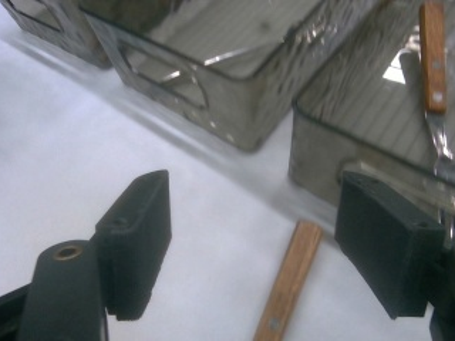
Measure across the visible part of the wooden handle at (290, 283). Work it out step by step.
Actual span ≈ 1.5 cm
Edge pixels: (276, 278), (301, 288)
Apparent span = √((301 − 276)² + (288 − 278)²) = 27 px
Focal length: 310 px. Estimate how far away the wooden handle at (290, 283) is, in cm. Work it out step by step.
Depth = focal length × actual span ÷ apparent span = 310 × 1.5 ÷ 27 = 17.2 cm
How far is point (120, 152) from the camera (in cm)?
24.8
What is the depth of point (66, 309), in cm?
5.1
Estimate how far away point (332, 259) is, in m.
0.189
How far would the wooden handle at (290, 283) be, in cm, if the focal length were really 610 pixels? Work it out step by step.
Depth = focal length × actual span ÷ apparent span = 610 × 1.5 ÷ 27 = 33.9 cm
